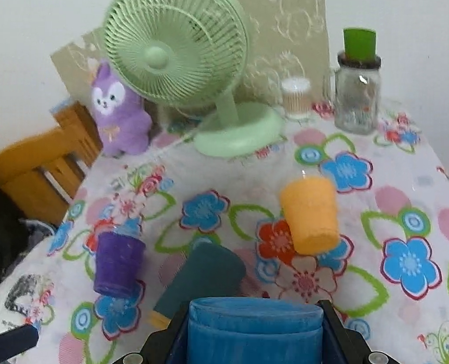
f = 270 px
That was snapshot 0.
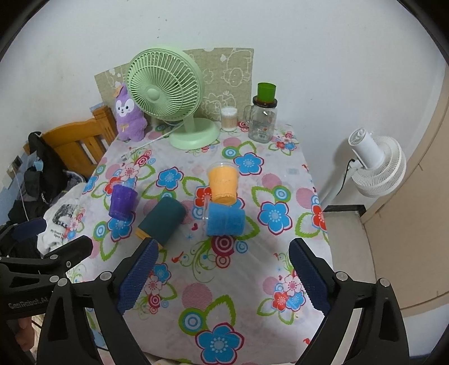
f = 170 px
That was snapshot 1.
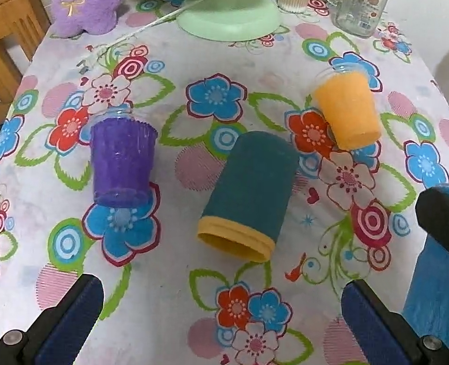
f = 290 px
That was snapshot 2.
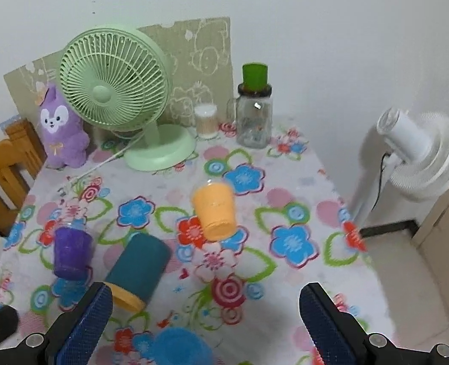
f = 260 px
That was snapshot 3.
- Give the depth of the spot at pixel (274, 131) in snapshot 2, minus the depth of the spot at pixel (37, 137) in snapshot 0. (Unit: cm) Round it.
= -33
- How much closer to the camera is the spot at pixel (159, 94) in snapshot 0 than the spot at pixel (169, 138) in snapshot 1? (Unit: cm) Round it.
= 18
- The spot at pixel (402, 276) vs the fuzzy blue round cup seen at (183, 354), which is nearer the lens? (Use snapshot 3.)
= fuzzy blue round cup seen at (183, 354)
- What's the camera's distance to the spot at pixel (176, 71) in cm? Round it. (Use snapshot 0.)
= 34
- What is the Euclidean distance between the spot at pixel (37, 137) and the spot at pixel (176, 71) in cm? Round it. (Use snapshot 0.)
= 57
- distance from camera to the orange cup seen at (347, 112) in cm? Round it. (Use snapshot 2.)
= 28
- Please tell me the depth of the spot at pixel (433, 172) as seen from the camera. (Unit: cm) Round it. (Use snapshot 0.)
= 34
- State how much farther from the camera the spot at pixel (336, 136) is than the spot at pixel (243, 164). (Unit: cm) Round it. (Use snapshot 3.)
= 22
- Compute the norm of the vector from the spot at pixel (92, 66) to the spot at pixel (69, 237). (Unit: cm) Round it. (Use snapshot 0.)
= 38
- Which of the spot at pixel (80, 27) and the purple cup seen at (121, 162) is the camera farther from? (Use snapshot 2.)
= spot at pixel (80, 27)
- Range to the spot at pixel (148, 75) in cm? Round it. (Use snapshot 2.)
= 37
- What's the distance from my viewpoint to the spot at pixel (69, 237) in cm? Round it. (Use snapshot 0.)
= 45
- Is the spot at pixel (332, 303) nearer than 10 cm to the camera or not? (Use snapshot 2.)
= Nope
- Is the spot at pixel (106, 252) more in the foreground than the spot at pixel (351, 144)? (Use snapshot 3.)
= Yep
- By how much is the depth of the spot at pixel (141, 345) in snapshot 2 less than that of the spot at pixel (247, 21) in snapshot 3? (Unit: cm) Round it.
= 31
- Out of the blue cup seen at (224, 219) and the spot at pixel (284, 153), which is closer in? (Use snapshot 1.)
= blue cup seen at (224, 219)
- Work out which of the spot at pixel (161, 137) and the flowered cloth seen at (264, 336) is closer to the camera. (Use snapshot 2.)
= flowered cloth seen at (264, 336)
